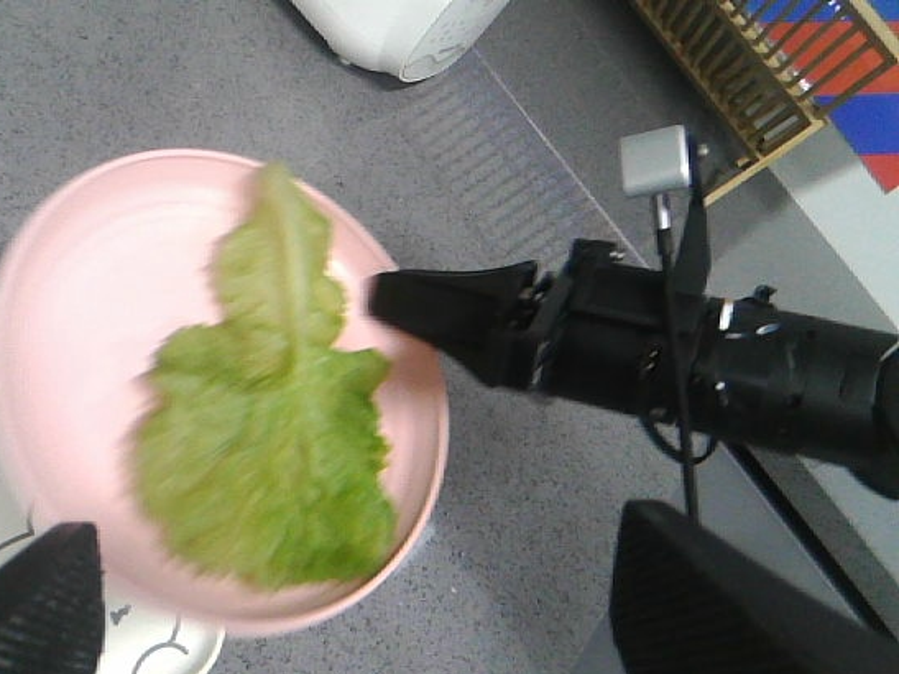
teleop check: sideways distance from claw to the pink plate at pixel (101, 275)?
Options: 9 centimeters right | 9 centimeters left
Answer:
9 centimeters left
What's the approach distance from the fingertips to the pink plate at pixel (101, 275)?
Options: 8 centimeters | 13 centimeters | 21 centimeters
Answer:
21 centimeters
